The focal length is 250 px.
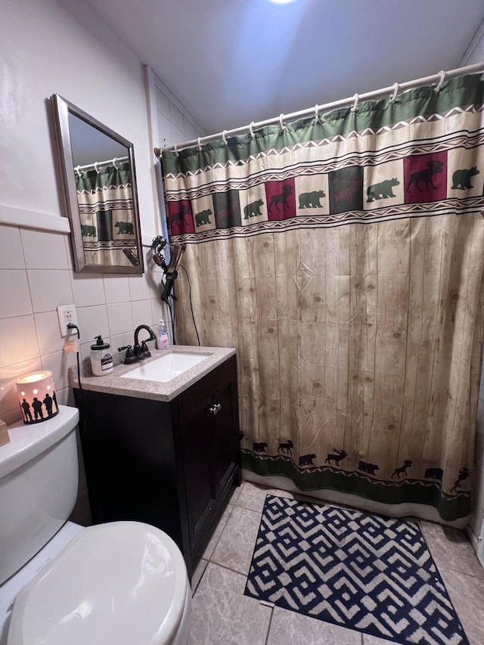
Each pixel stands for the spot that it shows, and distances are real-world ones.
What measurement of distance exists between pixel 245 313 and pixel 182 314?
0.41 meters

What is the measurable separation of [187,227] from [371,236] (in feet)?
3.23

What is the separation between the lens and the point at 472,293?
1.10 metres

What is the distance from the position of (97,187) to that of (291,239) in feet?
3.09

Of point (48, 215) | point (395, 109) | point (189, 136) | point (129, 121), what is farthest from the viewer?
point (189, 136)

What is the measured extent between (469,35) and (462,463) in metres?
2.04

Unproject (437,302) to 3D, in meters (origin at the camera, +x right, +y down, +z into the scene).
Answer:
(0.89, -0.09, 1.16)

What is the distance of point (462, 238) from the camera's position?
110 centimetres

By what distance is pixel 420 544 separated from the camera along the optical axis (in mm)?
1198

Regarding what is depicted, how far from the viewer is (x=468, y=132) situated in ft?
3.39

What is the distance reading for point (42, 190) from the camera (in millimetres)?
931

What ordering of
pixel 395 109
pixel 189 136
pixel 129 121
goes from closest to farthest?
pixel 395 109, pixel 129 121, pixel 189 136

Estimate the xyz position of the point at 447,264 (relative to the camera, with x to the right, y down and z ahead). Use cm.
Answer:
(90, -26, 111)

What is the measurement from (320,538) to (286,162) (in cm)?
187

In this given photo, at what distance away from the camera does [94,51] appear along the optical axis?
111cm

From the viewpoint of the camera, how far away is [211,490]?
121cm

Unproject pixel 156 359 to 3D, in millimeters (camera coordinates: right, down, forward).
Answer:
(-441, 192, 1314)

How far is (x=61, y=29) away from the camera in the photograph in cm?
98

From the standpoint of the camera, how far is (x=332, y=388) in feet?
4.50

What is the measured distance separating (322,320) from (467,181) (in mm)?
827

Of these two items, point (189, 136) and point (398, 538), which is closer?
point (398, 538)

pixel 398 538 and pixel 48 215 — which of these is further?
pixel 398 538

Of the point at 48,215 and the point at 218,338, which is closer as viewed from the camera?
the point at 48,215
